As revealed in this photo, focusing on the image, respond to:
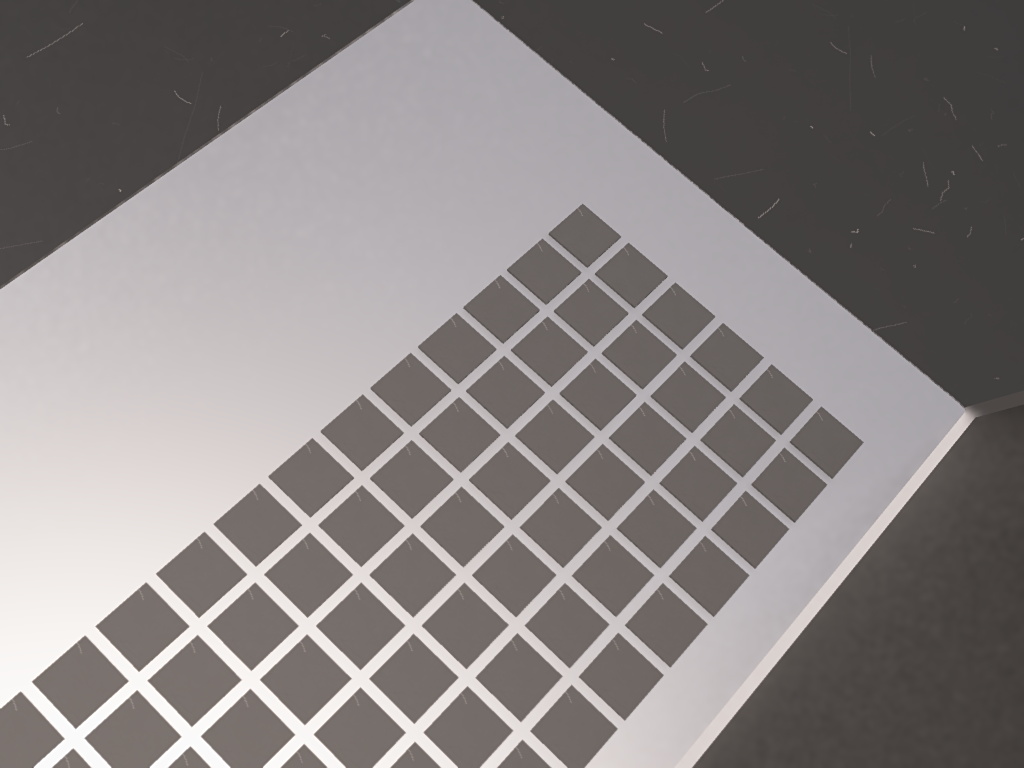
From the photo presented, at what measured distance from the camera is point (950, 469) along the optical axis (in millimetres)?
343

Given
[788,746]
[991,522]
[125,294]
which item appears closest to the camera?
[788,746]

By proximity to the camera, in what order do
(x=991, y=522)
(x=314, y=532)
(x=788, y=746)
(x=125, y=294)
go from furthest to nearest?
(x=125, y=294)
(x=314, y=532)
(x=991, y=522)
(x=788, y=746)

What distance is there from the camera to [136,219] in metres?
0.357

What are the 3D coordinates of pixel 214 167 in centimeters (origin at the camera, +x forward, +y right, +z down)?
(36.8, -8.9, -6.5)

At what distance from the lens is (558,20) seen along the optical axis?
431 mm

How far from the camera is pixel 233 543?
1.046 ft

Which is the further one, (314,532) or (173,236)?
(173,236)

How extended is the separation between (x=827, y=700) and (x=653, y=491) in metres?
0.081

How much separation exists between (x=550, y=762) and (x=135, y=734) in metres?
0.101

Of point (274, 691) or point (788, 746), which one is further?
point (274, 691)

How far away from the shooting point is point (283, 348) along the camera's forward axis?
346 mm

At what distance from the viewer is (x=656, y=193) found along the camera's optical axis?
15.35 inches

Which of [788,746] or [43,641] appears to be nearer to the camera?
[788,746]

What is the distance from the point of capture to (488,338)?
14.08 inches

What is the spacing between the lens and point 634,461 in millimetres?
348

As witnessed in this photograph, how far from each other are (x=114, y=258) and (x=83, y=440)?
0.056m

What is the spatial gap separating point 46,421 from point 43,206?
0.077 meters

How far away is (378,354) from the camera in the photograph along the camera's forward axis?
0.350 m

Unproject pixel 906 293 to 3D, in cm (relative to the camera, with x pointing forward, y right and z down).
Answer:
(40.3, 12.9, -3.0)

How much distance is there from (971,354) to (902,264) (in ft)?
0.121

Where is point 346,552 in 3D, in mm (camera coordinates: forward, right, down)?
(323, -43, 44)
